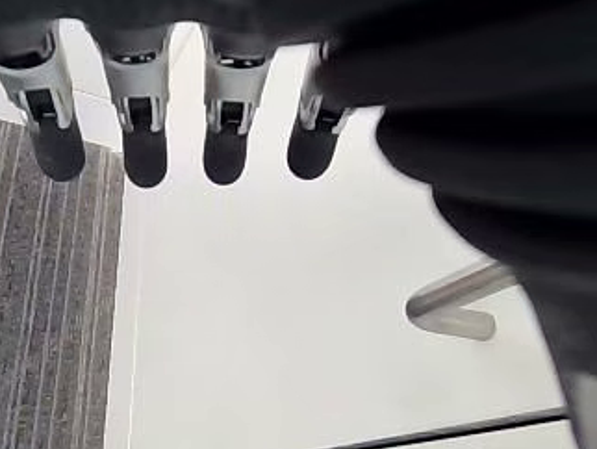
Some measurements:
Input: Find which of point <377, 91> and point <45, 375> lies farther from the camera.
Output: Point <45, 375>.
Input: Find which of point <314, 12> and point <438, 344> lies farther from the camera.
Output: Point <438, 344>.
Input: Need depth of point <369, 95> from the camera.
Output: About 7.5 cm.
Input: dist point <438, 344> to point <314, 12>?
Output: About 15.1 cm.
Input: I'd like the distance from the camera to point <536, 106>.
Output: About 6.5 cm.
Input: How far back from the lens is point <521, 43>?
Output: About 5.9 cm.
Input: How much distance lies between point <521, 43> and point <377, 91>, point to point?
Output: About 1.9 cm.
